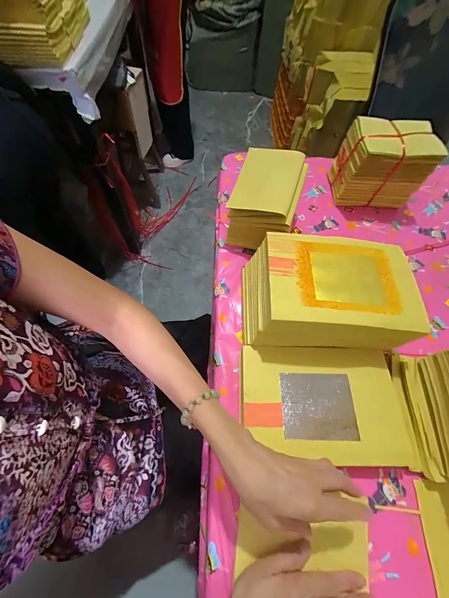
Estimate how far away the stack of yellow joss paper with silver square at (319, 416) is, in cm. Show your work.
Opposite edges: (240, 402), (405, 412)
Real size ≈ 25.3 cm
Size in the image = √((405 − 240)² + (412 − 402)²) = 165 px
Focal length ≈ 260 px
Depth = focal length × real size / size in the image = 260 × 25.3 / 165 = 39.9 cm
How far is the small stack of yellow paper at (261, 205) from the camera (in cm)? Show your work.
Opposite edges: (278, 149), (249, 249)
Real size ≈ 21.0 cm
Size in the image = √((278 − 249)² + (249 − 149)²) = 104 px
Depth = focal length × real size / size in the image = 260 × 21.0 / 104 = 52.5 cm
